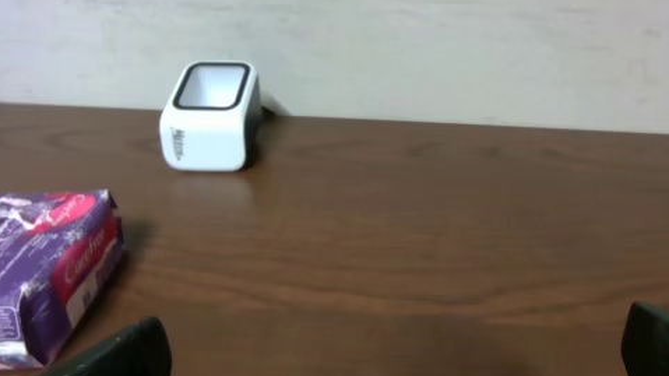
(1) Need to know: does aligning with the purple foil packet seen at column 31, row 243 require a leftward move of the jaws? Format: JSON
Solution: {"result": true}
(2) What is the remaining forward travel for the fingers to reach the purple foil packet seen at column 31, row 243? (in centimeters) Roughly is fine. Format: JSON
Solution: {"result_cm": 17}
